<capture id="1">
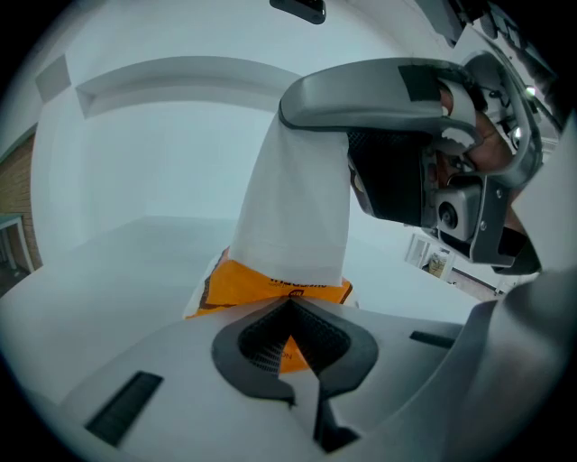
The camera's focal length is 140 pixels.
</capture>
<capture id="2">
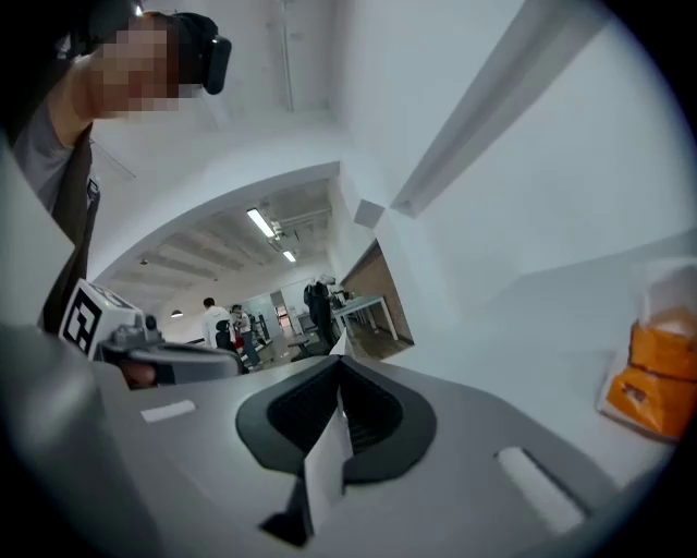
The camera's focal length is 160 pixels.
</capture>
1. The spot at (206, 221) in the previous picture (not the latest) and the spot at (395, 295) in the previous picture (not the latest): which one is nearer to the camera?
spot at (395, 295) in the previous picture (not the latest)
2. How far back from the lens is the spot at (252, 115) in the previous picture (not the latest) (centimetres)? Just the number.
54.2
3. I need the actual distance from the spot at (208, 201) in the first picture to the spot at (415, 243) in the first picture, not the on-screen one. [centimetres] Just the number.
197.1
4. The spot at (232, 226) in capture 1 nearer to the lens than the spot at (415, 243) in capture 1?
yes
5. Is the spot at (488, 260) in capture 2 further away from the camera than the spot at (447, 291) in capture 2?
no
